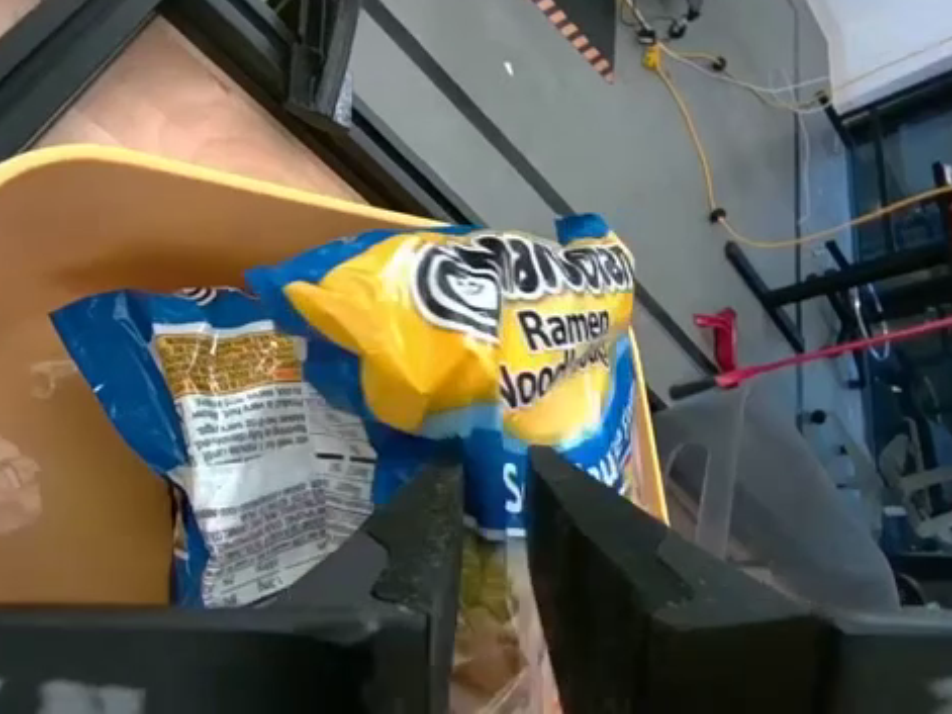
If one arm comes in from the left edge of the photo and another from the right, which arm is nearer to the yellow bin seen at <25, 500>, left or right?
Answer: left
Is there more horizontal room between the yellow bin seen at <25, 500> and the left edge of the photo than between it and the right edge?
Answer: no
